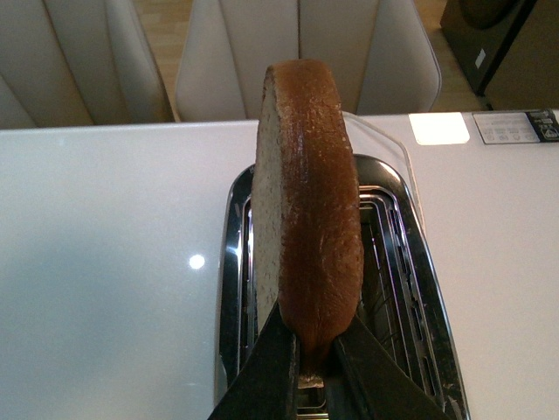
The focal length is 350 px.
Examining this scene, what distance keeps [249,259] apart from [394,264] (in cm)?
10.7

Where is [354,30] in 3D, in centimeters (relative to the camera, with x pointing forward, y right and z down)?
(66.5, 14.4, -35.4)

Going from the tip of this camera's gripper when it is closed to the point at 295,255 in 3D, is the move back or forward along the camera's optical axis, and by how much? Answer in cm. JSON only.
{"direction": "back", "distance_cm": 2.4}

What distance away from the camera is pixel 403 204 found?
0.28 meters

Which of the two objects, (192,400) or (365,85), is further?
(365,85)

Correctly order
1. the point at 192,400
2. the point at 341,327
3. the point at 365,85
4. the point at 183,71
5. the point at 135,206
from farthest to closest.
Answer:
the point at 365,85 → the point at 183,71 → the point at 135,206 → the point at 192,400 → the point at 341,327

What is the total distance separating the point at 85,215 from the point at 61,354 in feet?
0.66

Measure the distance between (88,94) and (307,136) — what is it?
0.85 m

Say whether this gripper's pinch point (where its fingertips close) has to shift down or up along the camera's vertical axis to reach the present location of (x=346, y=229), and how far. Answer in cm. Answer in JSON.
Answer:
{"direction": "up", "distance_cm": 1.9}

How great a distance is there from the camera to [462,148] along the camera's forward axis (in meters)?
0.56

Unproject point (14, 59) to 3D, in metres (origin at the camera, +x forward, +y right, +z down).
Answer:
(0.710, -0.546, -0.317)

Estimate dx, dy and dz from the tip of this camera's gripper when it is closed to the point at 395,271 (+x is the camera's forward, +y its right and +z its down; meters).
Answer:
(0.153, 0.077, 0.020)

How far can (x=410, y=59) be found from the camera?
633 millimetres

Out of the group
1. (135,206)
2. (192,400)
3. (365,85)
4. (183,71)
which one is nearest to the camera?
(192,400)

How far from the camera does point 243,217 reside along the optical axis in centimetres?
27.5

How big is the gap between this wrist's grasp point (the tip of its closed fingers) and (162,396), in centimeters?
36.5

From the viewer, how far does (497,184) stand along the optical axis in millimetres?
523

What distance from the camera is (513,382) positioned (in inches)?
15.03

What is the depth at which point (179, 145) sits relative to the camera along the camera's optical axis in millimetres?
593

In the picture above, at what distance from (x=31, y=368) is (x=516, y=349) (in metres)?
0.57

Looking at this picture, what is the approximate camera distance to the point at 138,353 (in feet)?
1.35

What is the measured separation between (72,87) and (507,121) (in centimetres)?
87.5

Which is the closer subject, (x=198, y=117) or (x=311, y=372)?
(x=311, y=372)

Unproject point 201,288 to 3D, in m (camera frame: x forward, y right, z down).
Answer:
(0.452, -0.102, 0.097)

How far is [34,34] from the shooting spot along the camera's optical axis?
694 millimetres

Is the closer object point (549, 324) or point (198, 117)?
point (549, 324)

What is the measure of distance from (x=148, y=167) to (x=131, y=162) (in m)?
0.03
